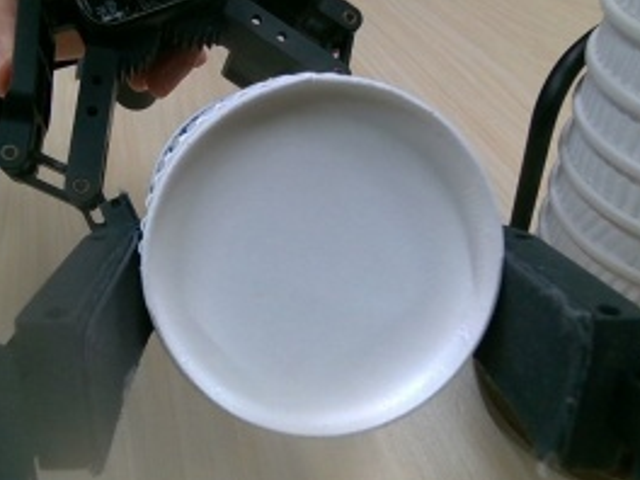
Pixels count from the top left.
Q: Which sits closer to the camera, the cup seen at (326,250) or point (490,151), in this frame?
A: the cup seen at (326,250)
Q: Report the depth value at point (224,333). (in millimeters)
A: 85 mm
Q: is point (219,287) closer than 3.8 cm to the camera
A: no
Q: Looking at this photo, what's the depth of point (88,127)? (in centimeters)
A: 15.0 cm
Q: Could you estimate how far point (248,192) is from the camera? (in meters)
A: 0.083 m
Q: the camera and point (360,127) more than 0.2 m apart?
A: no
